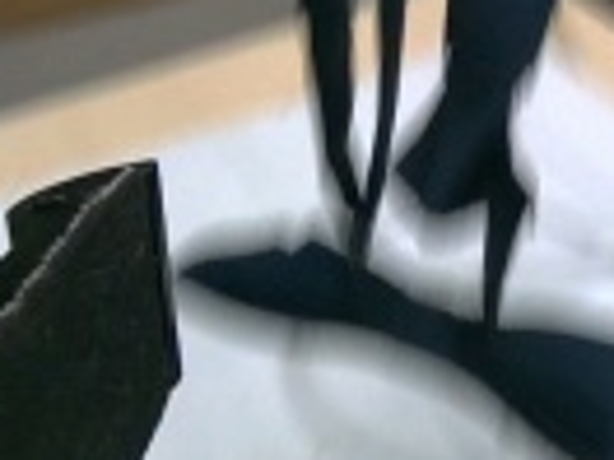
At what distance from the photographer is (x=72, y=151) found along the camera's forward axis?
470mm

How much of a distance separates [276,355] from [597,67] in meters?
0.219

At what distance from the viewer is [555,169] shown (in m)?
0.417

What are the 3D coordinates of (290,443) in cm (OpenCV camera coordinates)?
(-0.4, 6.9, 33.7)

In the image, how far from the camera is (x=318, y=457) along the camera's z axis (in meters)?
0.331

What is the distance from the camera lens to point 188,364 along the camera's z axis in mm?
368

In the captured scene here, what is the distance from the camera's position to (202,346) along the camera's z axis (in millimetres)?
373

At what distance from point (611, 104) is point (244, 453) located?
0.230 metres

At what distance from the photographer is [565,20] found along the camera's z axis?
501 millimetres

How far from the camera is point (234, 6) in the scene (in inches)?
71.13

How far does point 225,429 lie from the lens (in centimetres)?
34.5

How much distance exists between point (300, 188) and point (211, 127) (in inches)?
2.48

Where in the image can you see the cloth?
(462, 109)

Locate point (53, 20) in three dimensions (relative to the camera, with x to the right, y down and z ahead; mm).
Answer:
(-424, -361, 1801)

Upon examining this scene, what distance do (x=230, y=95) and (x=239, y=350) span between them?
0.160 metres
